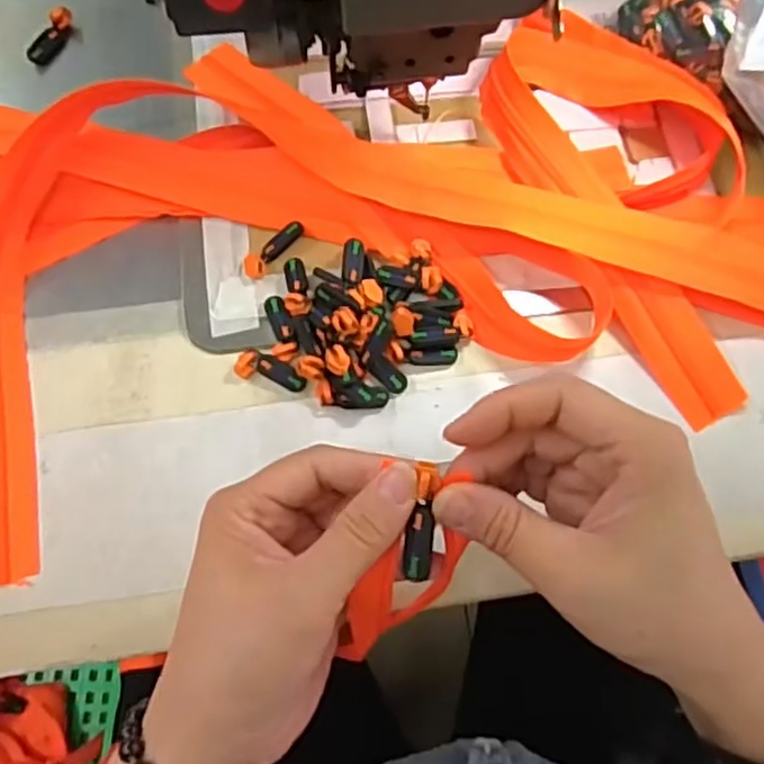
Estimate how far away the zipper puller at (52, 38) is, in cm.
44.7
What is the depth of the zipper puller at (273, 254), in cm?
39.0
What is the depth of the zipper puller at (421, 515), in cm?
26.8
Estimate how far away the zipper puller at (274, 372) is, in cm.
36.5
